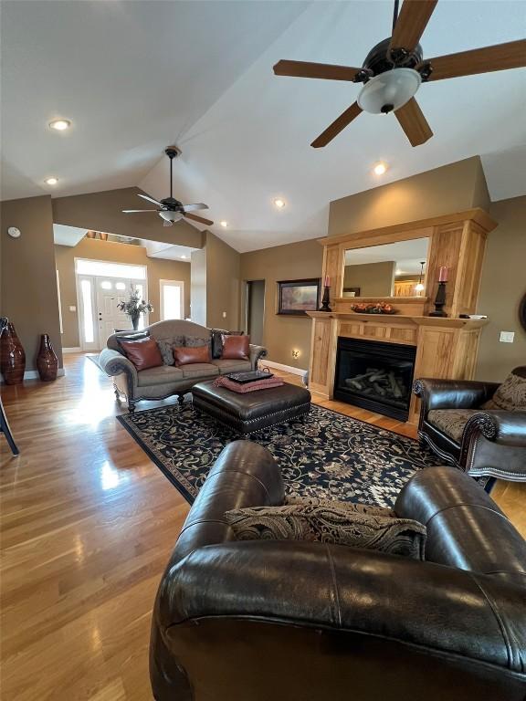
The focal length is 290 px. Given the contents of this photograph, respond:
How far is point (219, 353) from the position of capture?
4.73 meters

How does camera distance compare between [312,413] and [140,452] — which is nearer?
[140,452]

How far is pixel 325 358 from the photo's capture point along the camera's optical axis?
447 cm

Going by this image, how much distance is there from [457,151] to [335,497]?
3.44m

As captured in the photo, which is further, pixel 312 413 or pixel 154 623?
pixel 312 413

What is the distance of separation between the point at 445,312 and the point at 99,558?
356 cm

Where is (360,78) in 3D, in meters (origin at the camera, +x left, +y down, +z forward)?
(-0.52, -1.45, 1.57)

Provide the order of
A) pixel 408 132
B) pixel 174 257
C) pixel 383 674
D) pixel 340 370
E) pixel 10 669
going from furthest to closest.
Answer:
pixel 174 257, pixel 340 370, pixel 408 132, pixel 10 669, pixel 383 674

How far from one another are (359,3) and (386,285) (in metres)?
2.48

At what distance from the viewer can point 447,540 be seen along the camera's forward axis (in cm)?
93

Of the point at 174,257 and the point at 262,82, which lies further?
the point at 174,257

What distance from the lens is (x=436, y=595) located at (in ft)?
1.66

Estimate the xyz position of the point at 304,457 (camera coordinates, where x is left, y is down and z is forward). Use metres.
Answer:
(-0.37, 0.95, 2.61)

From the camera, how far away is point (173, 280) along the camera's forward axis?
877cm

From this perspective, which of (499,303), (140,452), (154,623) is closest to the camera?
(154,623)

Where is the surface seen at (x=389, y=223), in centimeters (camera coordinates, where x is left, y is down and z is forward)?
(-156, -157, 361)

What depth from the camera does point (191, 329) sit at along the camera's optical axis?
4.70 metres

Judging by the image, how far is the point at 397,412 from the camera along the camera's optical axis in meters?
3.59

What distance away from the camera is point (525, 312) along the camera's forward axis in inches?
122

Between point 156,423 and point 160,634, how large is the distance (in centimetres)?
279

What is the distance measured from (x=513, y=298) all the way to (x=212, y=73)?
378 cm

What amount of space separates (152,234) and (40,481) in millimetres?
5058

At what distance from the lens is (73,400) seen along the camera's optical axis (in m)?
3.88
